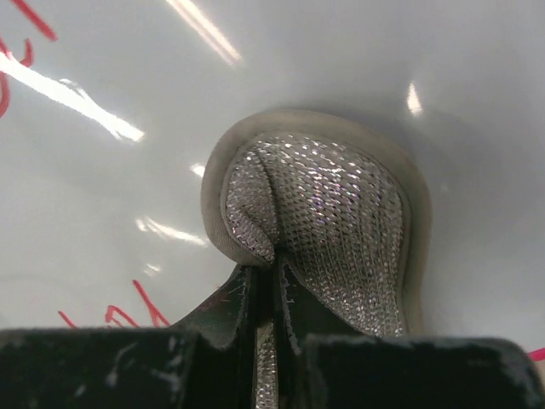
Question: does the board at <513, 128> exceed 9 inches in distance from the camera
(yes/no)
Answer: No

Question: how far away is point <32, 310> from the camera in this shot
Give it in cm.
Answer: 21.1

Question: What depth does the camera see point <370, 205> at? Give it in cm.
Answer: 12.4

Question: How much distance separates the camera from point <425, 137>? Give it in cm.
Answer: 11.1

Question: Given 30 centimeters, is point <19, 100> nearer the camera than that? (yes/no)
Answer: Yes

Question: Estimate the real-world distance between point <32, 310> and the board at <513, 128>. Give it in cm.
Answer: 24.6

